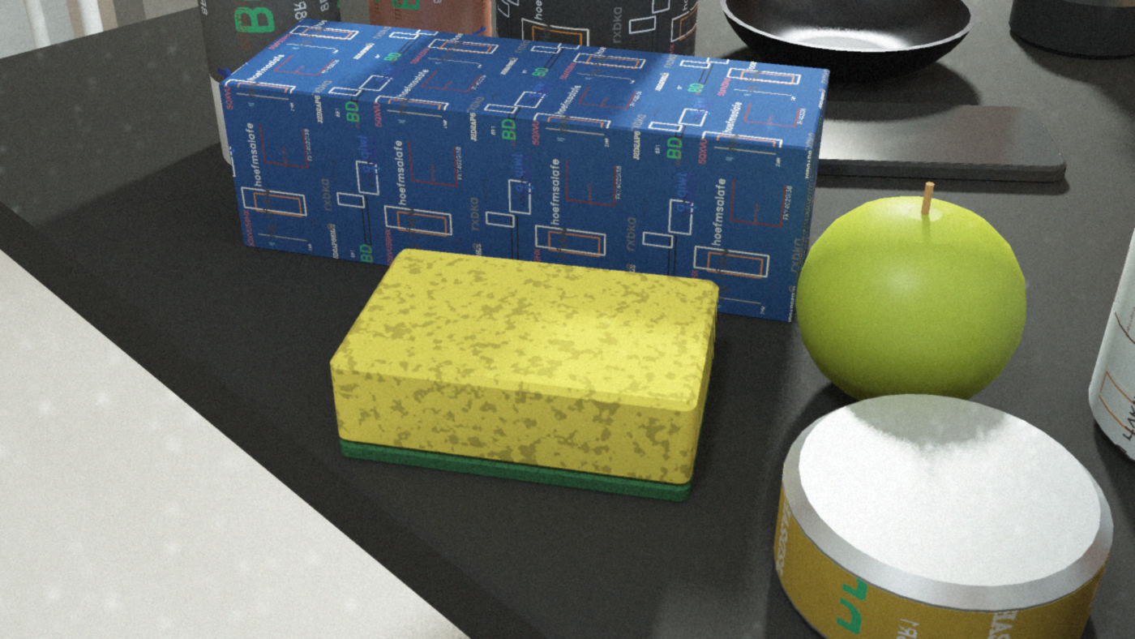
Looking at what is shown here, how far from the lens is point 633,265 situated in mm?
461

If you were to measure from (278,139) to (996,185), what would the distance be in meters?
0.310

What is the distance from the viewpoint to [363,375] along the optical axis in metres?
0.372

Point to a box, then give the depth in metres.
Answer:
(528,156), 0.448 metres

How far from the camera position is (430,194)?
468 mm

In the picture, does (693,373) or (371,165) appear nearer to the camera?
(693,373)

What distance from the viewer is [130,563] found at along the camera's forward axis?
1.458m

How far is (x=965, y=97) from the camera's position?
0.633m

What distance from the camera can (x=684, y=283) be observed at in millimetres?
410

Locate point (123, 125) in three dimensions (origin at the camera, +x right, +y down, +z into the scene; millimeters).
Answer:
(-215, -94, 603)

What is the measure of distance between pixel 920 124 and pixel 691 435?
0.288 meters

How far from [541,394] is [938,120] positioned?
1.030 ft

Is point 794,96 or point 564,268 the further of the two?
point 794,96

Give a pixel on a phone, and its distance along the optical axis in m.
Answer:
[937,143], 0.569 m

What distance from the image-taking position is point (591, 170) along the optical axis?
44.5 centimetres

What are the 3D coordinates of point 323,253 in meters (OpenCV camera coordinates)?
(-0.097, -0.026, 0.496)

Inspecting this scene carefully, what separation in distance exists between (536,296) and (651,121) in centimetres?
8.1

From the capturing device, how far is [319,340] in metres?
0.448

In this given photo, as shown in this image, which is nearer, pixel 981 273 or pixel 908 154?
pixel 981 273
